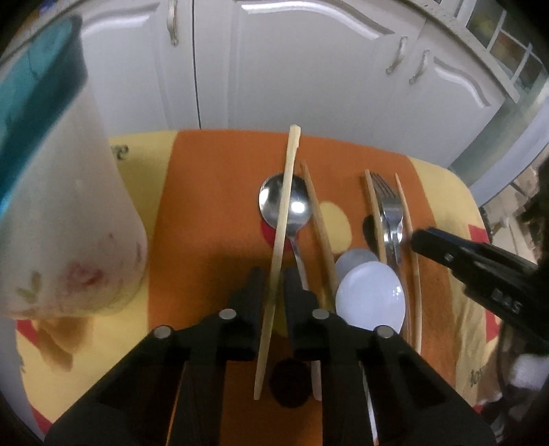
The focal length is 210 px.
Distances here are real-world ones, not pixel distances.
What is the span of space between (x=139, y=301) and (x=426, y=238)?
20.6 centimetres

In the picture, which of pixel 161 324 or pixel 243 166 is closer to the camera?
pixel 161 324

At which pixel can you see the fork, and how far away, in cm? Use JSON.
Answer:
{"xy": [389, 209], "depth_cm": 15.2}

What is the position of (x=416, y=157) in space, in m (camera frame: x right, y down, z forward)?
(0.500, -0.229, 0.576)

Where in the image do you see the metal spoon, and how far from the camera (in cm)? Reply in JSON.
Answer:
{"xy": [300, 207], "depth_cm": 13.6}

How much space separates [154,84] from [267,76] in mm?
255

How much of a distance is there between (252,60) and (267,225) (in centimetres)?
37.5

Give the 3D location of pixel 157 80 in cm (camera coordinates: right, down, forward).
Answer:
(-25.1, -31.7, 33.5)

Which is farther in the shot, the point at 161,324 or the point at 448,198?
the point at 448,198

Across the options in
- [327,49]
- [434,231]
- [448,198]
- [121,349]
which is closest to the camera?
[121,349]

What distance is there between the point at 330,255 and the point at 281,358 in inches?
2.88

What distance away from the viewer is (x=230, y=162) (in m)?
0.169

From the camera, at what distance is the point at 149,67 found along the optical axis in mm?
299

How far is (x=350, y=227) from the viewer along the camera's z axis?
157 mm

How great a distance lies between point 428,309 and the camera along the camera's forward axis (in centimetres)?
13.4

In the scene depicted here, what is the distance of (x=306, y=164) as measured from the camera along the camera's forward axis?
17.8 cm

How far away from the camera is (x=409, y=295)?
0.138 m

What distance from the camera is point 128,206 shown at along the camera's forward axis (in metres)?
0.098

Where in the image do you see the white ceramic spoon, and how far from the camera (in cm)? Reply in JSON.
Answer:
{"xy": [369, 297], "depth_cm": 11.5}

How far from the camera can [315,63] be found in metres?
0.331

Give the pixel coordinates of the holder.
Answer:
[65, 206]
